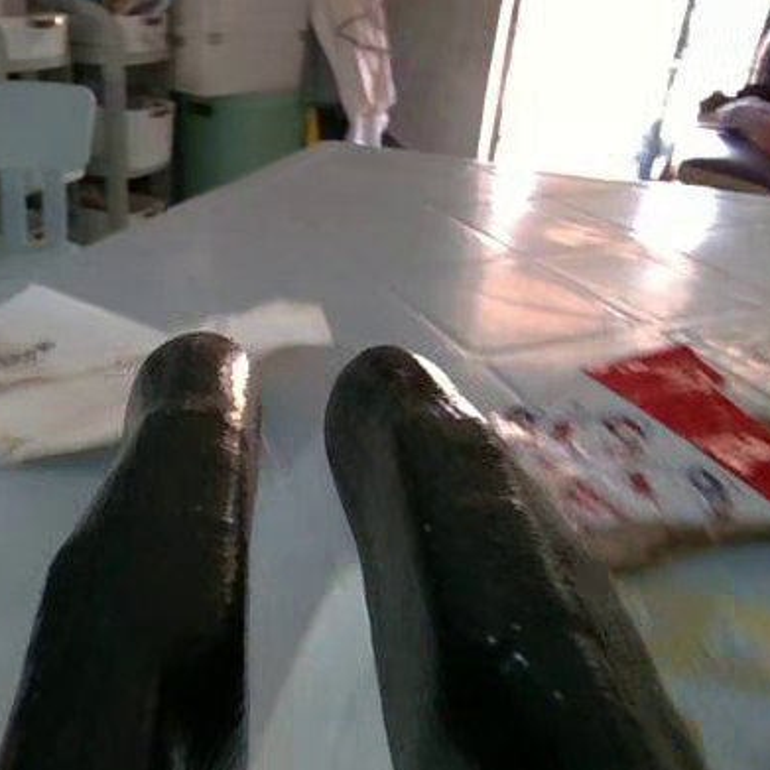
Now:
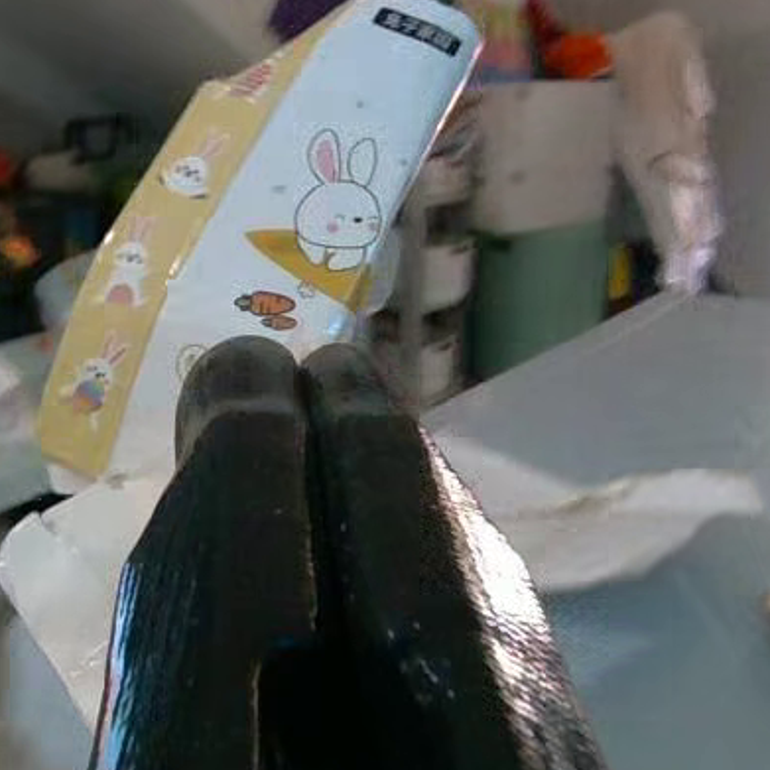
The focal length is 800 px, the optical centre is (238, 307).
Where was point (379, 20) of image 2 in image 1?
moved
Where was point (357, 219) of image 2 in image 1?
moved
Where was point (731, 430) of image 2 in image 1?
[350, 265]
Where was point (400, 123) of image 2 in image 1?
moved
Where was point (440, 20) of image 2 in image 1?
moved
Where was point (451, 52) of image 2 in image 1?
moved
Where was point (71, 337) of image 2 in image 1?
moved
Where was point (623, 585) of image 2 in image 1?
hidden
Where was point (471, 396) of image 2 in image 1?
[104, 246]
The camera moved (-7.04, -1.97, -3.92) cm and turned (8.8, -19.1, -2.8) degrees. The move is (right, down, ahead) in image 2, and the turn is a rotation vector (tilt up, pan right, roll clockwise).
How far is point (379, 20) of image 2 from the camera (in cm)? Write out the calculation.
In image 1: it moved, so can't triangulate
Depth ≈ 15.3 cm
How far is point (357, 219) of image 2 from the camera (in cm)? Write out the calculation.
In image 1: it moved, so can't triangulate
Depth ≈ 14.0 cm
